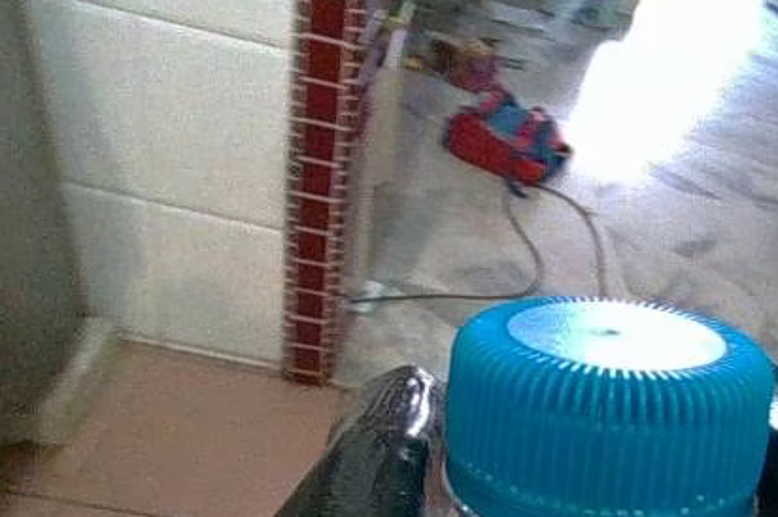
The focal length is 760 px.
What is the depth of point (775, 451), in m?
0.071
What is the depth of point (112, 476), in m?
0.935
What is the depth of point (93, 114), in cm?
87.3
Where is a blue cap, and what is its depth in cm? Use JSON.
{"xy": [608, 427], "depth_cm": 6.1}
